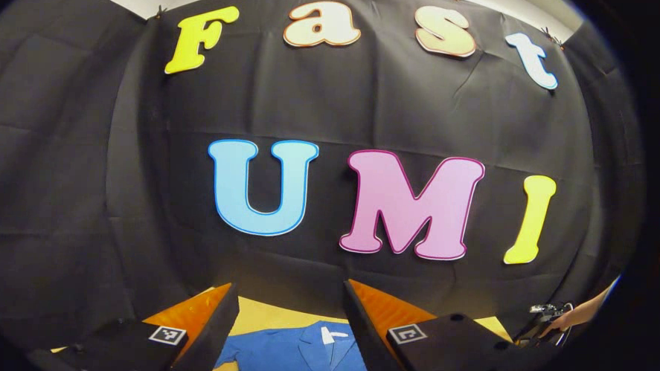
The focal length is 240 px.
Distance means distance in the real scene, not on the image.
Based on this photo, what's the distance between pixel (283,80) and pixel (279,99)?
60 mm.
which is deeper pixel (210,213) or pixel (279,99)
Pixel (210,213).
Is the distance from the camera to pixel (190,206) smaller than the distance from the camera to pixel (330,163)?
Nope.
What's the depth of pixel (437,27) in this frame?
445 mm.
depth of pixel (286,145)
577 mm.
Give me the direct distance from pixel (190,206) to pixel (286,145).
403 mm.
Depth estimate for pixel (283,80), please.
559 mm.
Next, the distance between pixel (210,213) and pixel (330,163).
408 mm.
